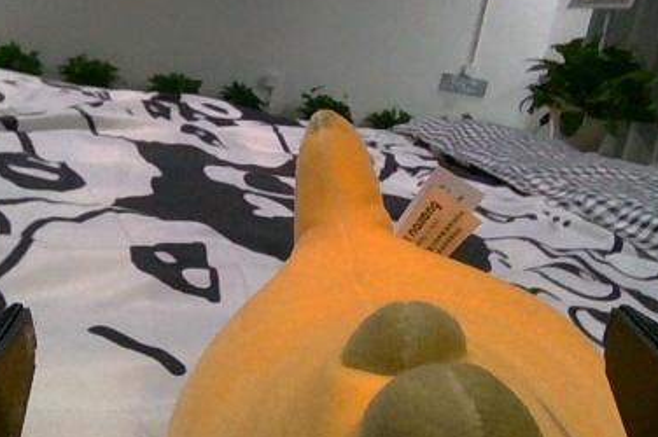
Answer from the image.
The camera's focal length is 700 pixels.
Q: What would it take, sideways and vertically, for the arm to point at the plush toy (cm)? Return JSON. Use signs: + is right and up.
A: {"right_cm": 1.0, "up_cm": -0.4}
